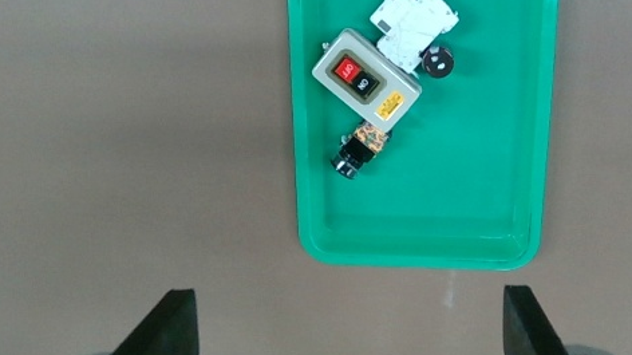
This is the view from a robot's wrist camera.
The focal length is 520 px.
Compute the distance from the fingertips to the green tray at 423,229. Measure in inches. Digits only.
17.3
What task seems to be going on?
The robot seems to be getting ready to pick electrical parts out of a tray, though the photo alone doesn't confirm it.
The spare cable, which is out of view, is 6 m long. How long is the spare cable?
The spare cable is 6 m long.
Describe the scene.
A green tray sits on a plain brownish-grey surface, with a pale box carrying red and black buttons, a white part and some black knob-like pieces in its upper part. Two dark gripper fingers are visible at the bottom edge of the photo, apart from each other.
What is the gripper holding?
Nothing; it's empty.
